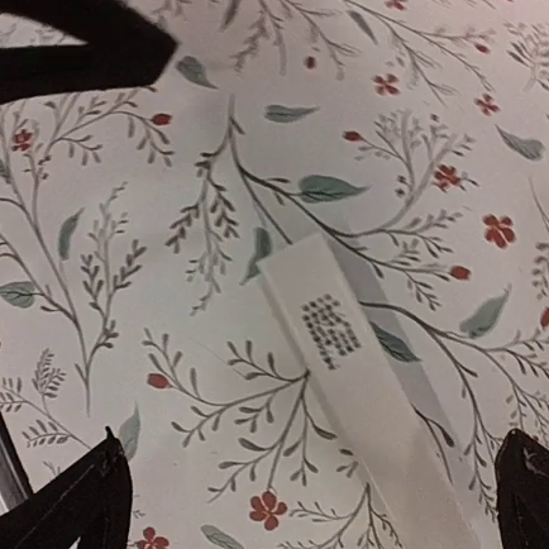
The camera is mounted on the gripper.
> how far the white strip at (x=364, y=402) from gripper fingers
(in centimeters)
6.5
